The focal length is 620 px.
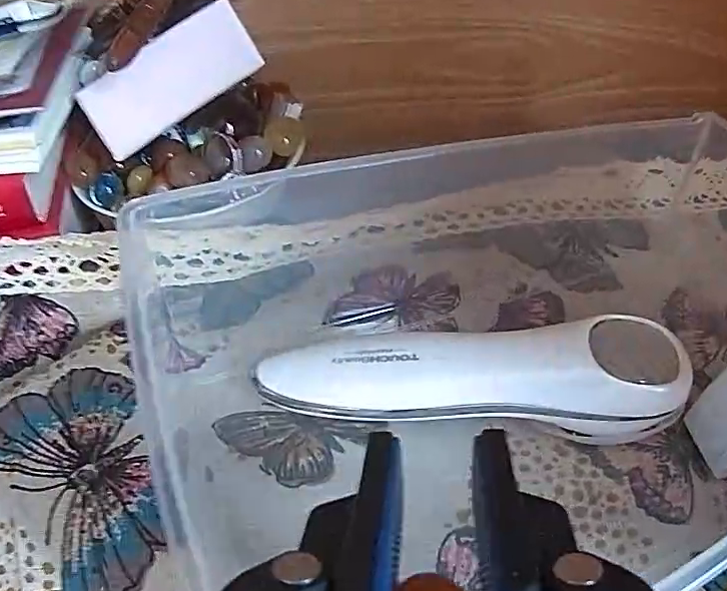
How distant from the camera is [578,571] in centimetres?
7.3

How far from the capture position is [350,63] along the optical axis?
0.314 metres

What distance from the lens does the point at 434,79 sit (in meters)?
0.332

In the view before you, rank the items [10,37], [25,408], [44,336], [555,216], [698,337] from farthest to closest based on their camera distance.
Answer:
1. [555,216]
2. [698,337]
3. [44,336]
4. [25,408]
5. [10,37]

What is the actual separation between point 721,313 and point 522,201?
4.37 inches

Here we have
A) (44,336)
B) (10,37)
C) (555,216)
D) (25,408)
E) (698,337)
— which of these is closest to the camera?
(10,37)

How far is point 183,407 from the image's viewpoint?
0.212 meters

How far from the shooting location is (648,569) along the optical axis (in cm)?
17.0

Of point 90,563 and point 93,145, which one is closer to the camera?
point 90,563

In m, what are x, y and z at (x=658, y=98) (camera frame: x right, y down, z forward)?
(0.197, -0.135, 0.369)

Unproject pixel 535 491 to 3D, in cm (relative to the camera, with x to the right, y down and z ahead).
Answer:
(5.6, 6.6, 19.3)

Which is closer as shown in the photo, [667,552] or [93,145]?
[667,552]

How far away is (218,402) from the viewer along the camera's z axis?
8.47 inches

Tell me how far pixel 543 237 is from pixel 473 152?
0.088 metres

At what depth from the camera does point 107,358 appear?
0.718 ft

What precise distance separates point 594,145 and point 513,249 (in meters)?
0.063

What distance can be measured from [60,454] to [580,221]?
0.255 metres

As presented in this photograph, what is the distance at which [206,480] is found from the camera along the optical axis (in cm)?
19.2

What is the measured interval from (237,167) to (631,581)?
213mm

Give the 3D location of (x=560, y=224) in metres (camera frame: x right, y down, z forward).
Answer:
(0.097, -0.035, 0.293)

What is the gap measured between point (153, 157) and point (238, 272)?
0.196 ft

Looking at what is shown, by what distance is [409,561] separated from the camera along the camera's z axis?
17.4 cm

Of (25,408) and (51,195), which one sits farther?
(51,195)
